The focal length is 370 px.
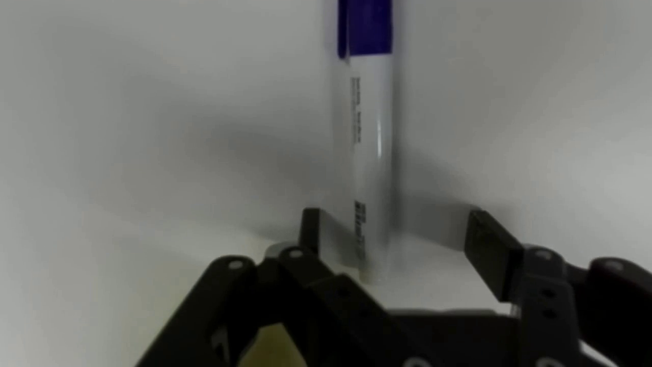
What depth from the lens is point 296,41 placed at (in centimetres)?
14.0

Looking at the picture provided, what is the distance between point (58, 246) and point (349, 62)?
0.152 meters

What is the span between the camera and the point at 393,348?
7.4cm

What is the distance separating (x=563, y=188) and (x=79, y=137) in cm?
20.2

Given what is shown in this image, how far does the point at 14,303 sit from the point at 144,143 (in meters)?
0.107

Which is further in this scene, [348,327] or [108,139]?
[108,139]

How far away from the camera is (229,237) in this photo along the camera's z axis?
16.7 cm

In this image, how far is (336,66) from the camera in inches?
5.63

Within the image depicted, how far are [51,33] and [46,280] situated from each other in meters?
0.111

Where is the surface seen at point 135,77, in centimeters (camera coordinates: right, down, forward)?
(-7.4, -4.2, 14.5)

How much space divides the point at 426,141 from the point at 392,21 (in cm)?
4.8

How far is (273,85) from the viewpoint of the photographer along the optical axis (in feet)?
0.478

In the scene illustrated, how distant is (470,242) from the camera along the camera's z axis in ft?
0.529

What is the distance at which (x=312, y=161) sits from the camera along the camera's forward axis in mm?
155

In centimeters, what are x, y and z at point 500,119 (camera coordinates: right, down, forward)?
(6.9, -2.6, 14.9)

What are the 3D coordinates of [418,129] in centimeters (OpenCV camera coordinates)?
(3.7, -2.3, 15.1)

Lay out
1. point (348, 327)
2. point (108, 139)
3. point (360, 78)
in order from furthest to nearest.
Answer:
1. point (108, 139)
2. point (360, 78)
3. point (348, 327)

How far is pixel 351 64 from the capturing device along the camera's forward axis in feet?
0.436

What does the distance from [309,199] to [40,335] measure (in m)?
0.152

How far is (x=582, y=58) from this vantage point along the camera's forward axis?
142mm

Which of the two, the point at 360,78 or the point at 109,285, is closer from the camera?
the point at 360,78

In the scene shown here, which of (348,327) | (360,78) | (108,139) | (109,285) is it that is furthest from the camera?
(109,285)

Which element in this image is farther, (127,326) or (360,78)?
(127,326)
